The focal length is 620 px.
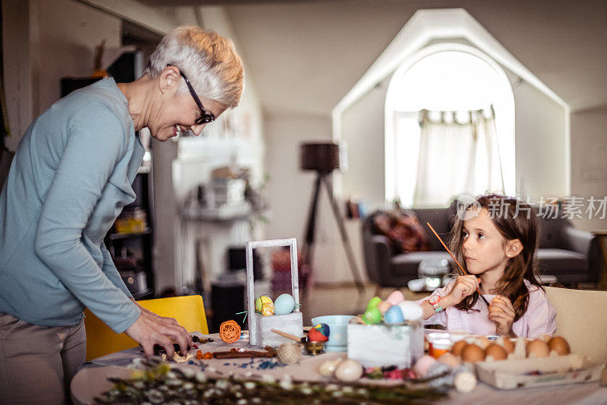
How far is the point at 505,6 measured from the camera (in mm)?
5759

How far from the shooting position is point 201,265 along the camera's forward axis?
5770 mm

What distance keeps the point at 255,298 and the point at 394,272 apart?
4.19 metres

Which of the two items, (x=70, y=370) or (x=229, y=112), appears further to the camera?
(x=229, y=112)

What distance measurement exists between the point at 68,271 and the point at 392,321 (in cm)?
66

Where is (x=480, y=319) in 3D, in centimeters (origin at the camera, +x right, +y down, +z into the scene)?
(55, 36, 192)

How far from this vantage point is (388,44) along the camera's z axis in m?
6.49

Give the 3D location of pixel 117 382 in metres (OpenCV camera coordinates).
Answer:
(-0.36, 0.35, 1.20)

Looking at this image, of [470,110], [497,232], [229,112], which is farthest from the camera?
[470,110]

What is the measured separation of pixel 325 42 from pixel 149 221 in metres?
3.11

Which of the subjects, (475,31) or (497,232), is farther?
(475,31)

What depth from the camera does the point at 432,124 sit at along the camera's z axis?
291 inches

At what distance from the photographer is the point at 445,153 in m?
7.34

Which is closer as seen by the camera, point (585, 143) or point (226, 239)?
point (585, 143)

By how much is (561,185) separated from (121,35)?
3.86 metres

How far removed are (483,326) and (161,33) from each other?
13.6ft

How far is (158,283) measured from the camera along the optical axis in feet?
17.5

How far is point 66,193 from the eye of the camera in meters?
1.21

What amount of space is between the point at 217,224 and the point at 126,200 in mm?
4817

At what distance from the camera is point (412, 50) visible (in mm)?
7308

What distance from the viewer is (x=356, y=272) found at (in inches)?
280

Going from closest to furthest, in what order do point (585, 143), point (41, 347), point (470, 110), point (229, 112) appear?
1. point (41, 347)
2. point (585, 143)
3. point (229, 112)
4. point (470, 110)

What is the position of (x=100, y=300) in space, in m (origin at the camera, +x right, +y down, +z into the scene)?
(-0.41, 0.20, 1.27)
